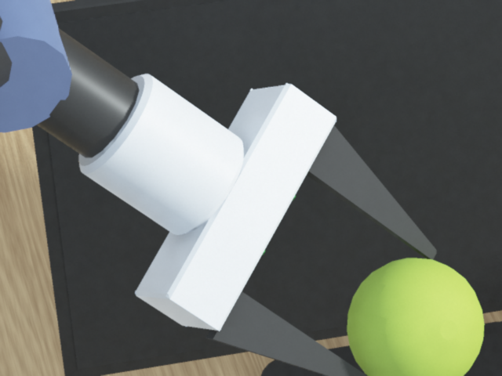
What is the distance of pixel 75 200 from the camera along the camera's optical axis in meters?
1.108

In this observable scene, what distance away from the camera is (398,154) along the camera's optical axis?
113.7 cm

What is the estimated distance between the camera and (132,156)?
2.954 feet

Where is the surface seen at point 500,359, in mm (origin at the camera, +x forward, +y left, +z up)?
(1384, -192, -132)

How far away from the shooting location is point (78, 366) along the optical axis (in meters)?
1.215

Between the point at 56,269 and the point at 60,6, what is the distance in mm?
208

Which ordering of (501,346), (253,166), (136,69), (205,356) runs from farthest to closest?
(501,346)
(205,356)
(136,69)
(253,166)

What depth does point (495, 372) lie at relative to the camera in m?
1.375

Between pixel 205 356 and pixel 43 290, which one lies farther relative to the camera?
pixel 43 290

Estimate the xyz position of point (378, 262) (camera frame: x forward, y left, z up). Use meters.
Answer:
(1.204, -0.085, -0.050)

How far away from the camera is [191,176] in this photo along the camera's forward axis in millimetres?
911

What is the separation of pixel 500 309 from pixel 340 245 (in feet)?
0.490

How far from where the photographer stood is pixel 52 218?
1116 millimetres

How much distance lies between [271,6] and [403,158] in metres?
0.162

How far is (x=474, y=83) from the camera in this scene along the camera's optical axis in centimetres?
110.8

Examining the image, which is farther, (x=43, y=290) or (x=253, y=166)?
(x=43, y=290)

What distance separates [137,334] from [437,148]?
239 millimetres

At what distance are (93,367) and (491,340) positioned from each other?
344 millimetres

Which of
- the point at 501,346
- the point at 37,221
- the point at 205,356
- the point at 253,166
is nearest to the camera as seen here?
the point at 253,166

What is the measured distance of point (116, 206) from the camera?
1.119 meters

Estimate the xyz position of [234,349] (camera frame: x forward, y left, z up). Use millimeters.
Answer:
(1237, 12, -112)

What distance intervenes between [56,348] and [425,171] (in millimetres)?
394

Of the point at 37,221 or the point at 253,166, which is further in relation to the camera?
the point at 37,221
